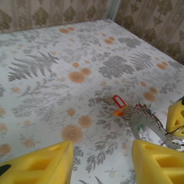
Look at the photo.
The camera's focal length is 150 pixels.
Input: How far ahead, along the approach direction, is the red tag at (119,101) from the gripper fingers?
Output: 275 mm
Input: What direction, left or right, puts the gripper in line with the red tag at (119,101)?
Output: Right
